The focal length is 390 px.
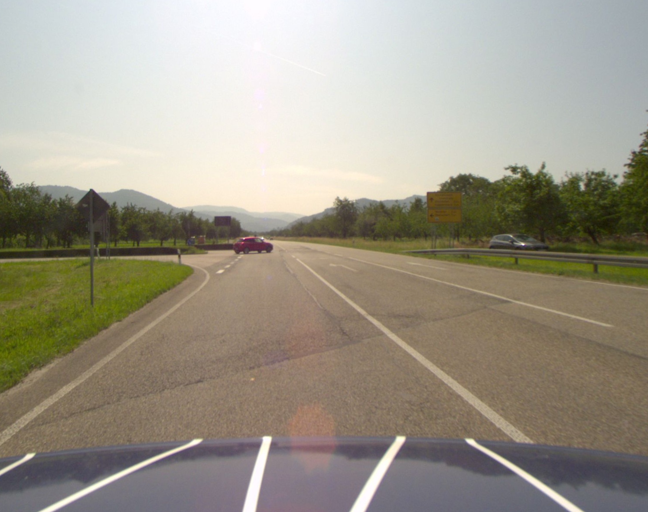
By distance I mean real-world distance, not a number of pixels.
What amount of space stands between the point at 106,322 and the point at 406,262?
19196mm

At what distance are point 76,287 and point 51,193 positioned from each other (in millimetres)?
68518

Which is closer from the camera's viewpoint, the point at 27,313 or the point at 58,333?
the point at 58,333

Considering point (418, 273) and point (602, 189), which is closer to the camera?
point (418, 273)

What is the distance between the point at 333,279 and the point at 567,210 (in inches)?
1079

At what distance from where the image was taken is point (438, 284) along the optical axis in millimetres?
13449

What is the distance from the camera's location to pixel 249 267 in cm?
2007

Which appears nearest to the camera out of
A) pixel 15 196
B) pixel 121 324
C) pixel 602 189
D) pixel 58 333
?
pixel 58 333

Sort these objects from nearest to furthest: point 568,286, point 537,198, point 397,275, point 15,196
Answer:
point 568,286 < point 397,275 < point 537,198 < point 15,196

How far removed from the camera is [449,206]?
2831 centimetres

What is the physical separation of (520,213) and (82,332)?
28438 millimetres

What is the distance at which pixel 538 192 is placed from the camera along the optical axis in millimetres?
31163

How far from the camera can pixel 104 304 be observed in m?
9.77

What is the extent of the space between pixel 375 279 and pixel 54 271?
19.0 m

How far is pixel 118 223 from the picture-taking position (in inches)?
2304

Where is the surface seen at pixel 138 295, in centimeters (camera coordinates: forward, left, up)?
(1026, 514, -109)

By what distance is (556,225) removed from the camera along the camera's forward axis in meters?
31.1

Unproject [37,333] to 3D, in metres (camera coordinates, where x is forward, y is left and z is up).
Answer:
(6.73, 5.36, -1.46)

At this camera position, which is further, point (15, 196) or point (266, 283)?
point (15, 196)

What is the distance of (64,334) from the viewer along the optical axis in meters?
6.51

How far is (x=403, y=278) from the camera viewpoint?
15.1 meters

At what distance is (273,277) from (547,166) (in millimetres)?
25527

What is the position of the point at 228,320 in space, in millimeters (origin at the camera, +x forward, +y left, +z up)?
(7840, 1976, -1308)
